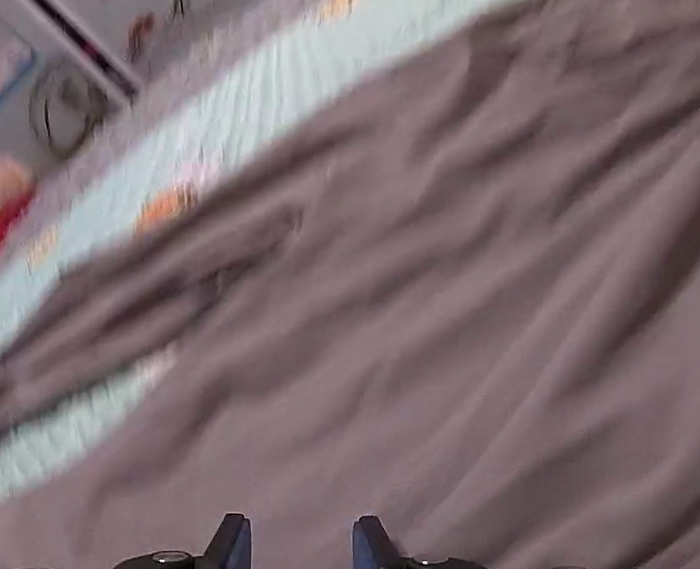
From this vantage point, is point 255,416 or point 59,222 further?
point 59,222

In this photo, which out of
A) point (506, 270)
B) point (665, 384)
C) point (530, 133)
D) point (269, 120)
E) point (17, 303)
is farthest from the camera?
point (17, 303)

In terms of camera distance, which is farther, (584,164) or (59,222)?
(59,222)

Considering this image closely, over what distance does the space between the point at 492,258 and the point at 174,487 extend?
0.479 feet

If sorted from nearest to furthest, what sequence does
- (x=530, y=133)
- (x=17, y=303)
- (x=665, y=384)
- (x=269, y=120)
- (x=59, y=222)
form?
(x=665, y=384) < (x=530, y=133) < (x=269, y=120) < (x=17, y=303) < (x=59, y=222)

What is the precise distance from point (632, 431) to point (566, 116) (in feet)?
0.466

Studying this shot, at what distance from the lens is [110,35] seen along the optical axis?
2332mm

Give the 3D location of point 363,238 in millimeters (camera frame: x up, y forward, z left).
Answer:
(19, 262, -6)

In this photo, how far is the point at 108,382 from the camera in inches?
14.34

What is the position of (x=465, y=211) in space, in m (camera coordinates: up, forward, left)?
(0.028, 0.234, -0.043)

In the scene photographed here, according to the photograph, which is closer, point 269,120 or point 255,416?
point 255,416

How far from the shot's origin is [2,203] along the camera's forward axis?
64.23 inches

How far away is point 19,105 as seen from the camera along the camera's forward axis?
2429 mm

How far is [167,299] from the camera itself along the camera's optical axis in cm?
37.1

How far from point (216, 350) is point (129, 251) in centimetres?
22.8

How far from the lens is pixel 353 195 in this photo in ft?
0.959

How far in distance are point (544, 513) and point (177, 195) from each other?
50.8cm

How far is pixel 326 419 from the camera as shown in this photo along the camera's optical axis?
0.208m

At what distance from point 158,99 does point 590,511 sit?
1272 mm

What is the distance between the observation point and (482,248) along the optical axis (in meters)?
0.217

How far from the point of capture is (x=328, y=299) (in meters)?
0.246

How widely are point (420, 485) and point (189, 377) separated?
146mm

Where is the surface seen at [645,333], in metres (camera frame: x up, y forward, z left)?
(-0.010, 0.145, -0.073)
